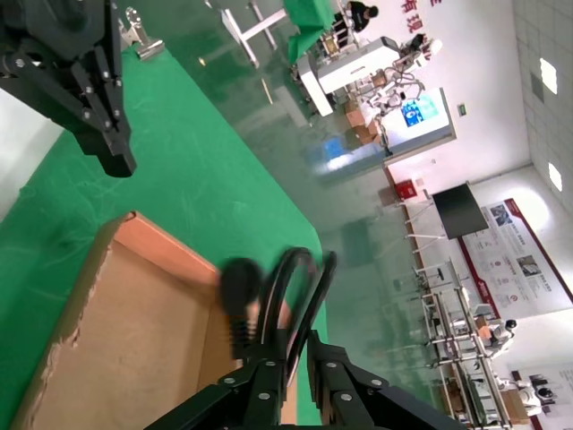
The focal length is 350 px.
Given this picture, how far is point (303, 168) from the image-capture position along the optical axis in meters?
3.275

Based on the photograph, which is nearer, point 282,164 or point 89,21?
point 89,21

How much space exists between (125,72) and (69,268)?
282 mm

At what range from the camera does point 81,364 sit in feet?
0.944

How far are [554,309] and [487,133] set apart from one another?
309.4cm

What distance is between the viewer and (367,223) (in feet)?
14.683

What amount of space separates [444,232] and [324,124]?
116.73 inches

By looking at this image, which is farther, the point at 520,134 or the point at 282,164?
the point at 520,134

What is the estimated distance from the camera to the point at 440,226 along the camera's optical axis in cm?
610.7

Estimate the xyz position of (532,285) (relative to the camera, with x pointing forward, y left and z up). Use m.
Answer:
(4.845, -3.406, -0.960)

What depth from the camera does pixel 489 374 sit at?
3.970 meters

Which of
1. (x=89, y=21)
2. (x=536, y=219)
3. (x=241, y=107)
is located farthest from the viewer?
(x=536, y=219)

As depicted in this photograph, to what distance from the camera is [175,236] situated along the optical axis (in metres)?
0.435

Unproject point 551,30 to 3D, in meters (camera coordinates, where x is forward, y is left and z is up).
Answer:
(4.531, -3.429, 2.435)

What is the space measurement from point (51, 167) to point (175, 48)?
204.5 centimetres

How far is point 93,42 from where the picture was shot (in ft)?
0.698

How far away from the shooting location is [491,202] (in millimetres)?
5919

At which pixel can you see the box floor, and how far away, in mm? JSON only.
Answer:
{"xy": [134, 339], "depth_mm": 339}
